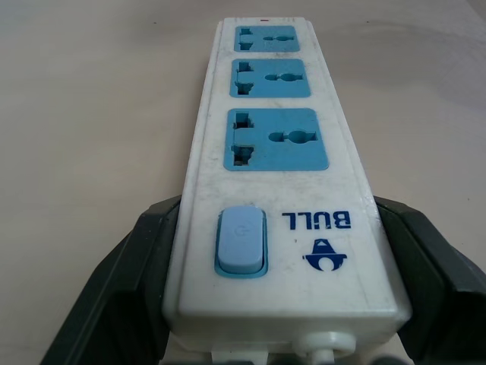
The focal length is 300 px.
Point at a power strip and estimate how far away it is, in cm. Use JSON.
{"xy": [284, 268], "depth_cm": 7.1}
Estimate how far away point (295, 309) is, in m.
0.065
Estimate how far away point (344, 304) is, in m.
0.065
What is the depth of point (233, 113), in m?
0.108
